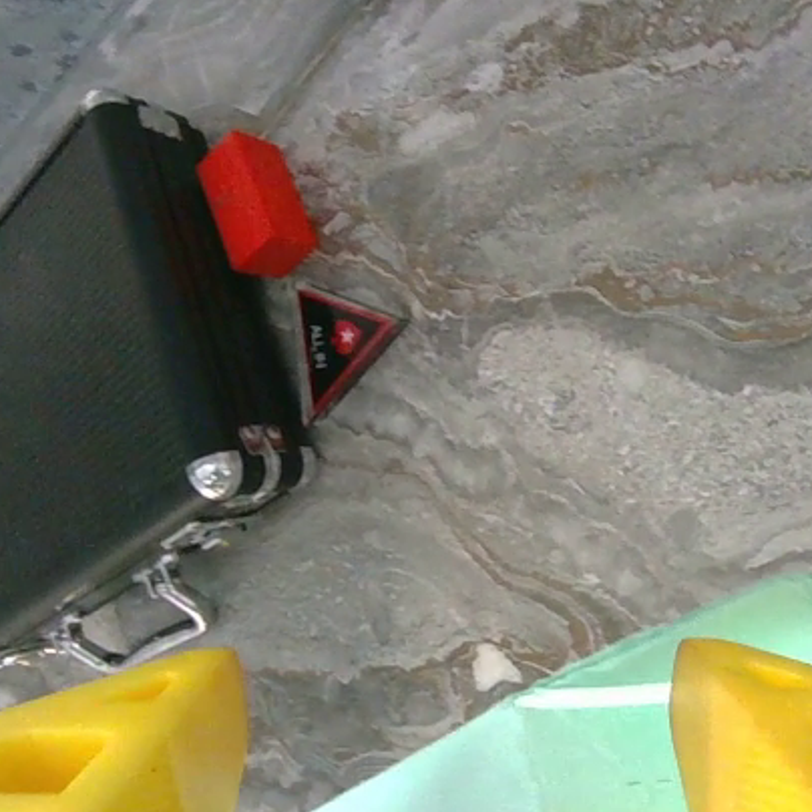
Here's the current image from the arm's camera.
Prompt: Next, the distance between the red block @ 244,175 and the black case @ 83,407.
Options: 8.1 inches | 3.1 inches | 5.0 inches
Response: 5.0 inches

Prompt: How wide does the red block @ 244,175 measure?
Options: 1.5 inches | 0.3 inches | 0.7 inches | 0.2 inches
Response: 1.5 inches

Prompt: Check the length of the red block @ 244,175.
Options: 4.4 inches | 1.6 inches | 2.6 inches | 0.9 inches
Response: 2.6 inches

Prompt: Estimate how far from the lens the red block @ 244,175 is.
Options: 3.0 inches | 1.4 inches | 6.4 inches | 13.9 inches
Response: 13.9 inches

